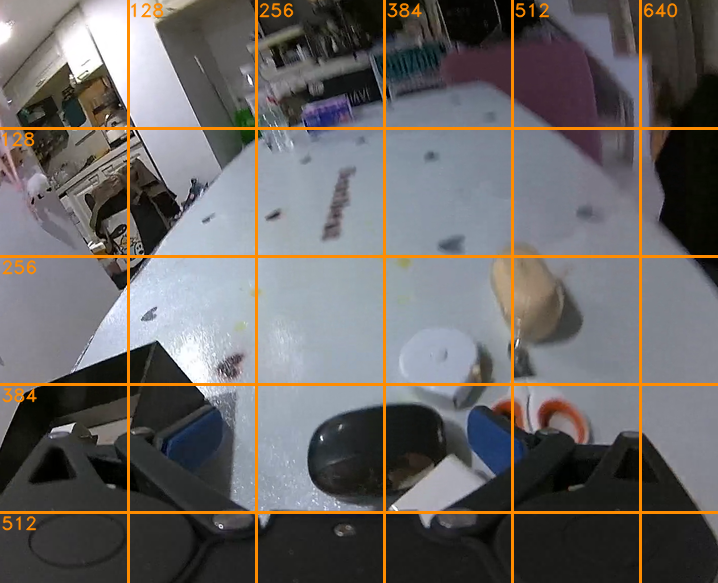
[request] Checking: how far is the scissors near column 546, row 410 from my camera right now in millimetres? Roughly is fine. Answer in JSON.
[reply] {"value_mm": 191}
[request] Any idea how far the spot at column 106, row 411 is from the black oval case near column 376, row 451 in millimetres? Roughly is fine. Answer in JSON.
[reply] {"value_mm": 260}
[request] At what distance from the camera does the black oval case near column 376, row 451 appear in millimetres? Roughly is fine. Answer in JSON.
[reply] {"value_mm": 182}
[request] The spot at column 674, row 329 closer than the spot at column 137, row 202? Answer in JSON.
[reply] {"value": true}
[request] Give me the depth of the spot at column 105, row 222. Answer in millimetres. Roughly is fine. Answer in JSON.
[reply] {"value_mm": 1239}
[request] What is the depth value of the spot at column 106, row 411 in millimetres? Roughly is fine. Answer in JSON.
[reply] {"value_mm": 280}
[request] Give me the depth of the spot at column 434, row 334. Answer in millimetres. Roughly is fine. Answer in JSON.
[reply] {"value_mm": 250}
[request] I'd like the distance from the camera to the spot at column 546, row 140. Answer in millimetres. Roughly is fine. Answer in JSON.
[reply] {"value_mm": 493}
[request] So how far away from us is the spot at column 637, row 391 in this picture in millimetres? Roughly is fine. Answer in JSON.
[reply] {"value_mm": 181}
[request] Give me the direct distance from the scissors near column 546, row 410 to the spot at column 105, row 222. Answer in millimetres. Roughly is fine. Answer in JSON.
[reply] {"value_mm": 1554}
